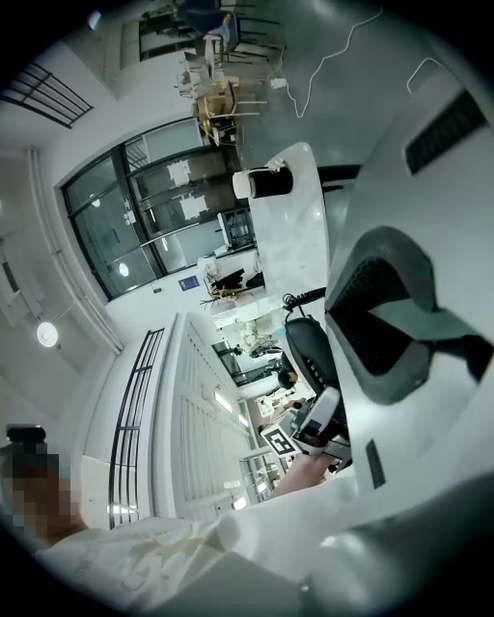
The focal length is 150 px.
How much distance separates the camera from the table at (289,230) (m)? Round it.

0.4 m

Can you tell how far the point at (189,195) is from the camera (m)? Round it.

2.6 m

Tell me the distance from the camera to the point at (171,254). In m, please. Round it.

3.2 m

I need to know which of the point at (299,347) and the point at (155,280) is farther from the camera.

the point at (155,280)

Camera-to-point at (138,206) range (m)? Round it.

2.4 m

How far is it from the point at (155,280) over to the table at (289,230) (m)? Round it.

3.9 m

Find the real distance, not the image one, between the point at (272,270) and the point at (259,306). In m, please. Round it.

2.7 m

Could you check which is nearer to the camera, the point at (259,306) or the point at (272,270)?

the point at (272,270)

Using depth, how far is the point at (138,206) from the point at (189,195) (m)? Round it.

1.2 m

